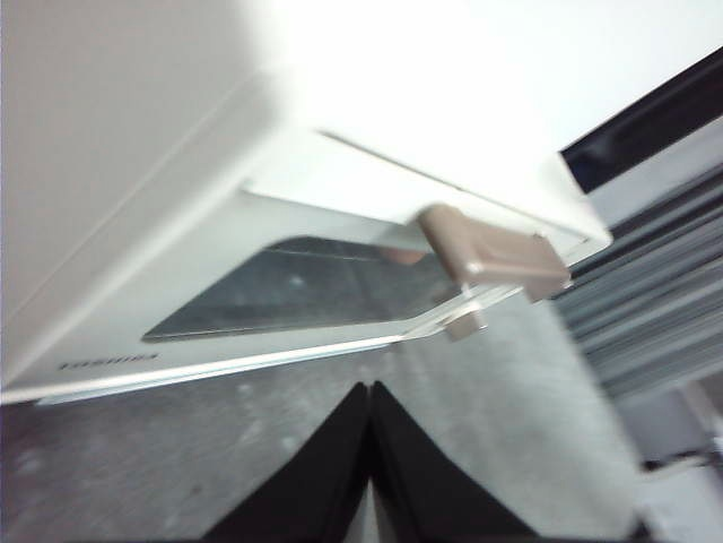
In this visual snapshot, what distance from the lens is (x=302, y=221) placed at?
0.150 m

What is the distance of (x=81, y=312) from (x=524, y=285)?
0.560 feet

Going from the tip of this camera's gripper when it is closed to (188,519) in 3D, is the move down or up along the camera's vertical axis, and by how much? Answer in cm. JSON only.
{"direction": "down", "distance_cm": 9.4}

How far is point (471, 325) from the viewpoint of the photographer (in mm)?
431

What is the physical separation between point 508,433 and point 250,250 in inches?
19.94

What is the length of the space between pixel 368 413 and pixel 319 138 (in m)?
0.059

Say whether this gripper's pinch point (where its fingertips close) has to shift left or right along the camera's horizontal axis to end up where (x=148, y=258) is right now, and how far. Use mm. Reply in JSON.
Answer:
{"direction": "left", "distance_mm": 58}

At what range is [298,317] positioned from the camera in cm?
25.7

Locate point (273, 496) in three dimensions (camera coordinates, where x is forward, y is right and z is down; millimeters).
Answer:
(76, -14, 33)

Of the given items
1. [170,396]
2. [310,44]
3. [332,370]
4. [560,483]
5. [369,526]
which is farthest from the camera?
[560,483]

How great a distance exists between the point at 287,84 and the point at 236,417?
25.1 centimetres

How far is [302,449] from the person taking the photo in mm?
90

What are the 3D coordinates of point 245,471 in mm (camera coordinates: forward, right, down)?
(297, -72, 115)

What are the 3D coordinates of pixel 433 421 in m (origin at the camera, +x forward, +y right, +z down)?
(0.474, 0.058, 0.138)

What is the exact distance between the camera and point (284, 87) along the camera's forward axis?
10.2 cm

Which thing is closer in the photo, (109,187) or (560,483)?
(109,187)

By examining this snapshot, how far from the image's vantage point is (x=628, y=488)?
79.7 centimetres

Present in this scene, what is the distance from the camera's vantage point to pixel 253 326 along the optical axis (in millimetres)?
240

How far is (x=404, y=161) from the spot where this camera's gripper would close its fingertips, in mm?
61

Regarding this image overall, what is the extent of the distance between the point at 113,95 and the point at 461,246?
0.359ft

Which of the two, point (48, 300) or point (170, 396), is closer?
point (48, 300)

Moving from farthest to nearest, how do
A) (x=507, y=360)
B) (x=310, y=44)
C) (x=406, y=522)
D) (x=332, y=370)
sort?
(x=507, y=360) → (x=332, y=370) → (x=310, y=44) → (x=406, y=522)

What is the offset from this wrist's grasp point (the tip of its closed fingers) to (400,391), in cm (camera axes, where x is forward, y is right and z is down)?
(33.6, 2.6, 7.8)

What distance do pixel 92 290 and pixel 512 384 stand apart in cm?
59.9

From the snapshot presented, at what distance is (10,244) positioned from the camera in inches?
6.41

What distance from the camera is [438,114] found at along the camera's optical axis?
168 millimetres

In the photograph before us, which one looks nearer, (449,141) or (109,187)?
(109,187)
